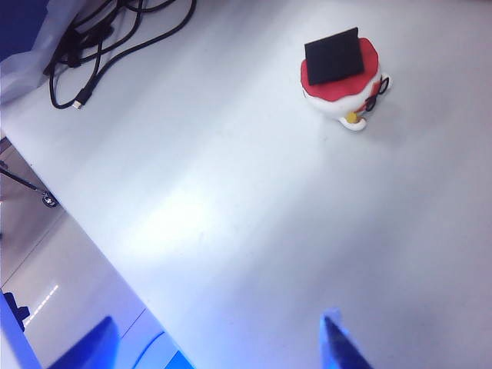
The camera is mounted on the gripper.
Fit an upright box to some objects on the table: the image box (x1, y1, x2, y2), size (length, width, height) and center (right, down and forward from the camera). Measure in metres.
red and white figurine: [301, 38, 392, 131]; [0.058, 0.042, 0.048]; [0.075, -0.061, 0.245] m

